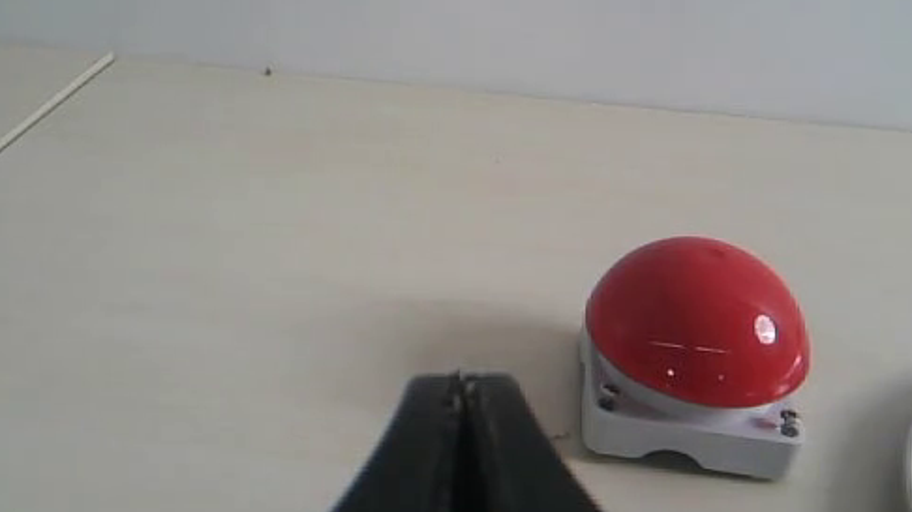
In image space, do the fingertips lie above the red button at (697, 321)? No.
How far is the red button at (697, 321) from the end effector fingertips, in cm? Approx. 25.8 centimetres.
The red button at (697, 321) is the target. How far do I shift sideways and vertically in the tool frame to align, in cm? Right: 9.3 centimetres; down: 10.0 centimetres.
